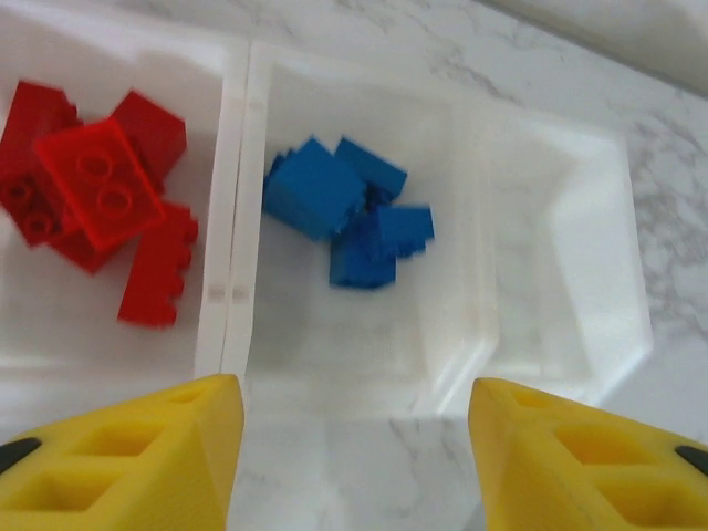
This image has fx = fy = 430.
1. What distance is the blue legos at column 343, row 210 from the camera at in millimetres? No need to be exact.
Roughly 218 millimeters from the viewpoint.
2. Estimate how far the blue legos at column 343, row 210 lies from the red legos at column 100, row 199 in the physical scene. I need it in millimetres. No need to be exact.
It's about 109 millimeters.
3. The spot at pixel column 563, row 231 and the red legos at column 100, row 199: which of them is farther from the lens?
The more distant is the spot at pixel column 563, row 231.
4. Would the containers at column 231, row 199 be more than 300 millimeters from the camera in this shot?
no
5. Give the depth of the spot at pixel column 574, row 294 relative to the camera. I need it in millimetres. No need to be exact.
About 300 millimeters.
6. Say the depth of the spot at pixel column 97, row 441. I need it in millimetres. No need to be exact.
About 69 millimeters.
